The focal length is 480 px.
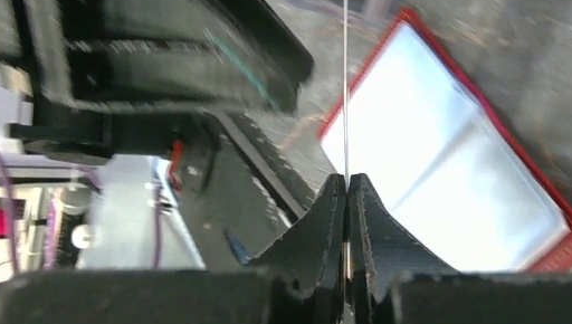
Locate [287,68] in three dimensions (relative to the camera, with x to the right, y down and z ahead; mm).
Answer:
(1, -36, 183)

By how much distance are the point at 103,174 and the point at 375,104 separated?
25.68 inches

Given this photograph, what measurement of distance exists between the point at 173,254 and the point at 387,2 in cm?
37.2

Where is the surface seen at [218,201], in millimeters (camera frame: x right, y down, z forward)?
(-59, 35, 452)

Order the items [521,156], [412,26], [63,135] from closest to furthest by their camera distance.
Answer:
[521,156], [412,26], [63,135]

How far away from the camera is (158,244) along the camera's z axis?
58.5 cm

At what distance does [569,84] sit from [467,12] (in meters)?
0.067

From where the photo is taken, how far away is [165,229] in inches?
22.17

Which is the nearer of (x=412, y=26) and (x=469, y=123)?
(x=469, y=123)

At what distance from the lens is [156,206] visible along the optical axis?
0.589 metres

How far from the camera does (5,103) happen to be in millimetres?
430

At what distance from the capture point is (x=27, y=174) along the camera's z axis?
81.2 centimetres

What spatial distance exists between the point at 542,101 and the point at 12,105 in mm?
413

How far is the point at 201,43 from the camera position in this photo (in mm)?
176

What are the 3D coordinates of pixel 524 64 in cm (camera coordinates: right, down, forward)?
(10.5, -4.3, 19.9)

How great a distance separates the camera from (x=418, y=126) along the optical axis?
0.241 m

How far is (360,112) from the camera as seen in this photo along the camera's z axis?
28.0 centimetres

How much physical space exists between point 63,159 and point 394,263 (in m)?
0.445

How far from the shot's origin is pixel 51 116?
44.3 centimetres

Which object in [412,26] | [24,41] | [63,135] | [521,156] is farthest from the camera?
[63,135]

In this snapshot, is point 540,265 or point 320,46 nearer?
point 540,265

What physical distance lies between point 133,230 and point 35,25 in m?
0.531

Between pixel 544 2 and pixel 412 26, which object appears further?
pixel 412 26
